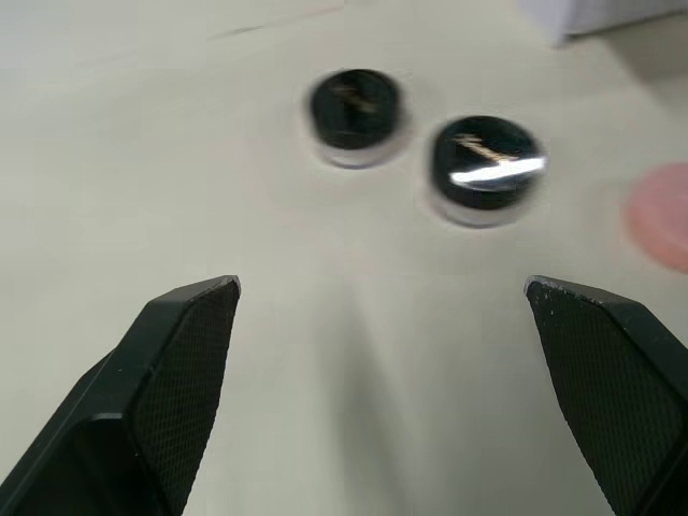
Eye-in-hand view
Q: Distance of the spot at pixel column 404, row 405 from the lens? Measure in cm. A rough figure will do. Leave out the unit.
A: 16
Q: Roughly how far is the spot at pixel column 128, row 386 from the spot at pixel column 450, row 221 in the actual scene? Measure in cm. A rough figure will do. Leave out the unit.
A: 17
Q: Find the depth of the spot at pixel column 624, row 242. Measure in cm. A rough figure will do. Leave out the unit.
A: 19
